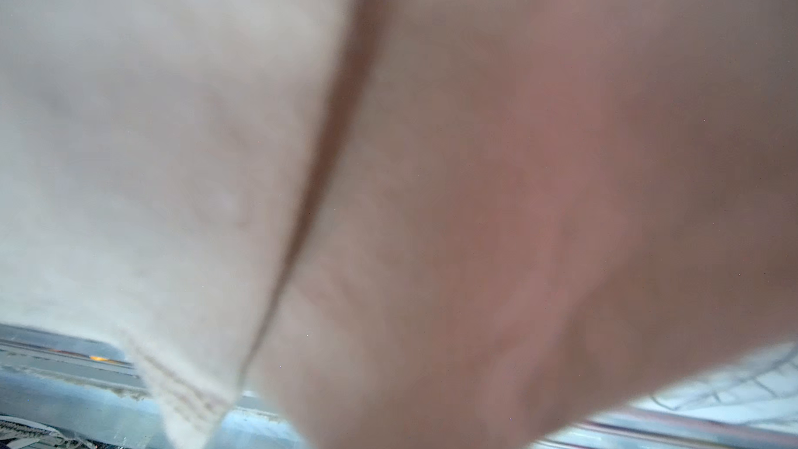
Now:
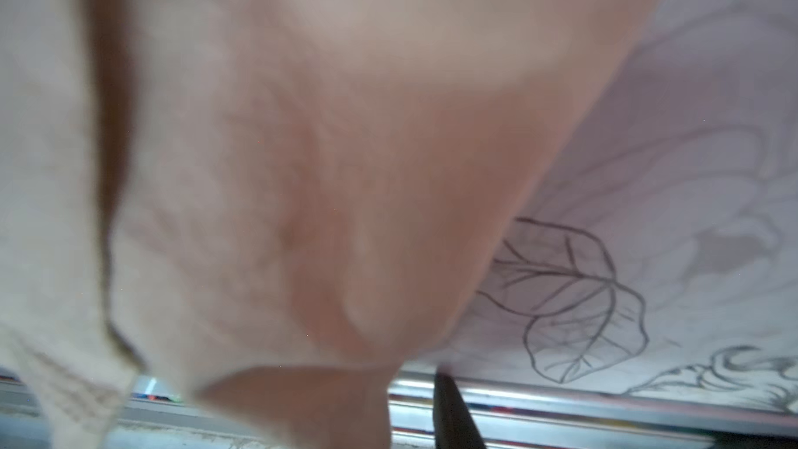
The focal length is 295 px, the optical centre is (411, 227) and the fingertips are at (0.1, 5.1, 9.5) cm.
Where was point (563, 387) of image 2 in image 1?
[673, 413]
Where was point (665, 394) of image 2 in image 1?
[790, 428]
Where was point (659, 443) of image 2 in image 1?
out of view
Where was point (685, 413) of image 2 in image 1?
[796, 444]
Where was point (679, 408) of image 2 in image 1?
[792, 440]
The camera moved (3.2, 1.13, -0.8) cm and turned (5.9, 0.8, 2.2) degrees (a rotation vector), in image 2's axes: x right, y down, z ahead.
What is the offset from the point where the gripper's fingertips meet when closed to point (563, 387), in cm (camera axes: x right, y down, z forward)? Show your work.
In image 1: (673, 413)
Lens distortion: small
Corrected for the turn = (673, 413) rotated by (-5.9, -0.8, -2.2) degrees = (692, 445)
Parallax in x = 692 - 563 = 129 px
Pixels from centre = 692 - 411 = 281 px
Depth = (focal length * move right - pixels from centre * move ahead) / parallax = (295 * 3.2 - 281 * (-0.8)) / 129 = (944 - (-224.8)) / 129 = 1168.8 / 129 = 9.1 cm
Right of the camera ~ 4.7 cm
Down from the camera ~ 4.6 cm
From the fingertips = (right, down, depth) - fingertips = (4.7, 4.6, 9.1) - (0.1, 5.1, 9.5) = (4.6, -0.5, -0.4) cm
Between the fingers? maybe
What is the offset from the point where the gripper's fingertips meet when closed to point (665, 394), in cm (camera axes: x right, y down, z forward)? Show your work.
In image 1: (790, 428)
Lens distortion: small
Corrected for the turn = (790, 428) rotated by (-5.9, -0.8, -2.2) degrees = (816, 455)
Parallax in x = 816 - 665 = 151 px
Pixels from centre = 816 - 411 = 405 px
Depth = (focal length * move right - pixels from centre * move ahead) / parallax = (295 * 3.2 - 405 * (-0.8)) / 151 = (944 - (-324)) / 151 = 1268 / 151 = 8.4 cm
Right of the camera ~ 7.3 cm
Down from the camera ~ 4.4 cm
From the fingertips = (right, down, depth) - fingertips = (7.3, 4.4, 8.4) - (0.1, 5.1, 9.5) = (7.2, -0.7, -1.1) cm
Between the fingers? no
